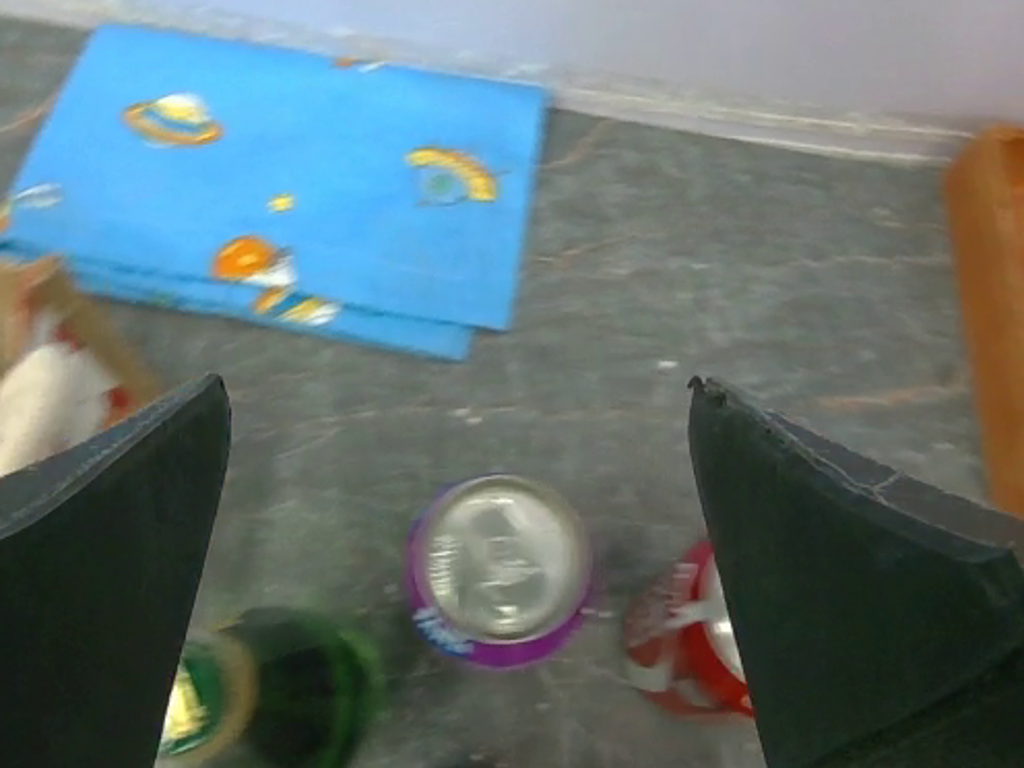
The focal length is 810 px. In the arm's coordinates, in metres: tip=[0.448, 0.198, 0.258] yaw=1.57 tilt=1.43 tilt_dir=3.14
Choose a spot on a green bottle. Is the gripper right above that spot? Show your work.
Green bottle: pixel (275, 692)
Where the gripper would land: (449, 568)
Error right in the image ≈ -0.051 m
Error up in the image ≈ -0.038 m
Image right, in the arm's axes = (cos(yaw), sin(yaw)) = (cos(1.57), sin(1.57)) = (0.001, 1.000)
Image up, in the arm's axes = (-sin(yaw), cos(yaw)) = (-1.000, 0.001)
Move = error right * image right + error up * image up = -0.051 * (0.001, 1.000) + (-0.038) * (-1.000, 0.001) = (0.038, -0.051) m
New position = tip + move = (0.448, 0.198) + (0.038, -0.051) = (0.486, 0.147) m
Length of the move = sqrt(0.038^2 + (-0.051)^2) = 0.064 m
Lined up (within 0.02 m)? 0.064 >= 0.02, so no
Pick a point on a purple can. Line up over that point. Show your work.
Purple can: pixel (500, 548)
Where the gripper would land: (449, 568)
Error right in the image ≈ 0.016 m
Error up in the image ≈ 0.006 m
Image right, in the arm's axes = (cos(yaw), sin(yaw)) = (cos(1.57), sin(1.57)) = (0.001, 1.000)
Image up, in the arm's axes = (-sin(yaw), cos(yaw)) = (-1.000, 0.001)
Move = error right * image right + error up * image up = 0.016 * (0.001, 1.000) + 0.006 * (-1.000, 0.001) = (-0.006, 0.016) m
New position = tip + move = (0.448, 0.198) + (-0.006, 0.016) = (0.442, 0.214) m
Length of the move = sqrt((-0.006)^2 + 0.016^2) = 0.017 m
Already lined up (within 0.02 m)? 0.017 < 0.02, so yes
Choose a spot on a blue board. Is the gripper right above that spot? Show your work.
Blue board: pixel (248, 180)
Where the gripper would land: (449, 568)
Error right in the image ≈ -0.115 m
Error up in the image ≈ 0.234 m
Image right, in the arm's axes = (cos(yaw), sin(yaw)) = (cos(1.57), sin(1.57)) = (0.001, 1.000)
Image up, in the arm's axes = (-sin(yaw), cos(yaw)) = (-1.000, 0.001)
Move = error right * image right + error up * image up = -0.115 * (0.001, 1.000) + 0.234 * (-1.000, 0.001) = (-0.234, -0.115) m
New position = tip + move = (0.448, 0.198) + (-0.234, -0.115) = (0.214, 0.083) m
Length of the move = sqrt((-0.234)^2 + (-0.115)^2) = 0.261 m
Lined up (within 0.02 m)? 0.261 >= 0.02, so no
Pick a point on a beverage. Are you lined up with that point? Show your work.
Beverage: pixel (680, 649)
Where the gripper would land: (449, 568)
Error right in the image ≈ 0.077 m
Error up in the image ≈ -0.022 m
Image right, in the arm's axes = (cos(yaw), sin(yaw)) = (cos(1.57), sin(1.57)) = (0.001, 1.000)
Image up, in the arm's axes = (-sin(yaw), cos(yaw)) = (-1.000, 0.001)
Move = error right * image right + error up * image up = 0.077 * (0.001, 1.000) + (-0.022) * (-1.000, 0.001) = (0.022, 0.077) m
New position = tip + move = (0.448, 0.198) + (0.022, 0.077) = (0.470, 0.275) m
Length of the move = sqrt(0.022^2 + 0.077^2) = 0.080 m
Lined up (within 0.02 m)? 0.080 >= 0.02, so no
